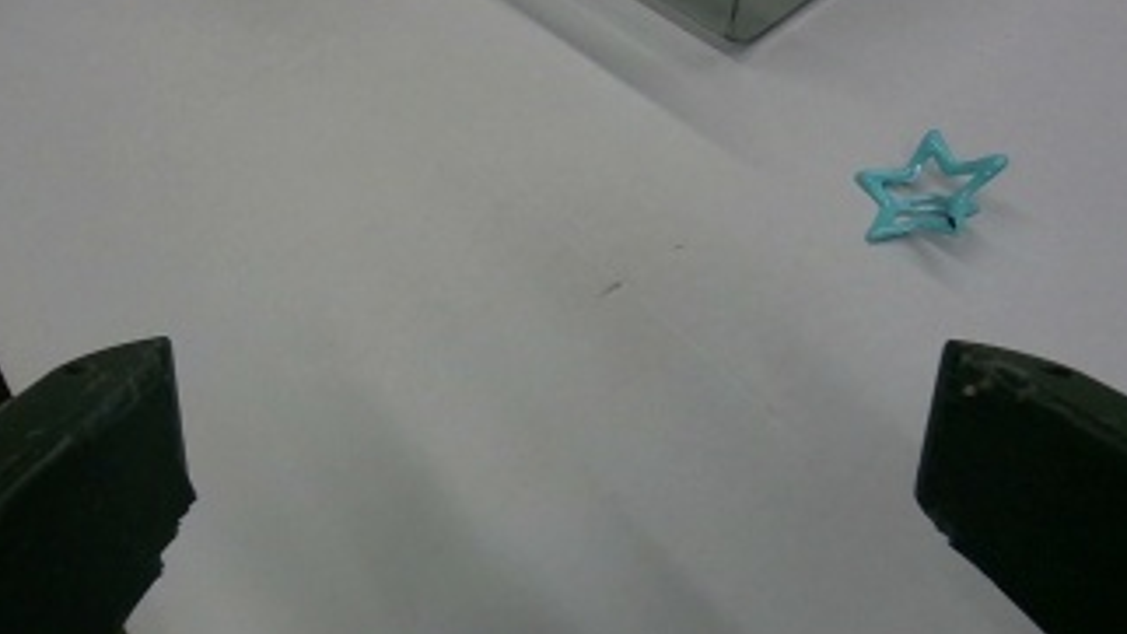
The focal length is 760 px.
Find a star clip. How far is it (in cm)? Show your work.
Pixel: (922, 211)
Opposite edges: (927, 135), (937, 229)
Size in the image = sqrt((937 - 927)^2 + (229 - 135)^2) = 95 px
Real size ≈ 2.1 cm
Distance = focal length * real size / size in the image = 760 * 2.1 / 95 = 16.8 cm
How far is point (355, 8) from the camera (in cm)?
23.4
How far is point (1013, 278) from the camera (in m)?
0.159
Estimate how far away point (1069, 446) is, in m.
0.070
